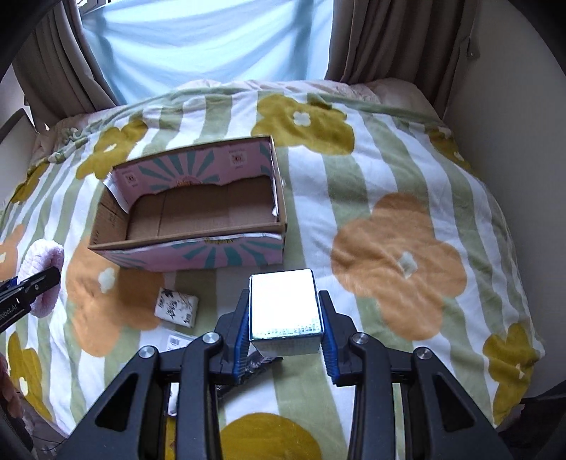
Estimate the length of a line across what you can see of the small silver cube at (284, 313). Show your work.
Real size ≈ 3.2 cm
Edge pixels: (249, 317), (320, 310)
Apparent size = √((320 - 249)² + (317 - 310)²) = 71 px
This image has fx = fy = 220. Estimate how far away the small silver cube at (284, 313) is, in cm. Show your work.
Distance = focal length · real size / apparent size = 220 · 3.2 / 71 = 9.9 cm
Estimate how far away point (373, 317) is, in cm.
29.2
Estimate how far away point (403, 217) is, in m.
0.368
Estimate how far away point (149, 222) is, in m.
0.359
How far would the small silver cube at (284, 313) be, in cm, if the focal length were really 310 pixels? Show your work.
Distance = focal length · real size / apparent size = 310 · 3.2 / 71 = 14.0 cm
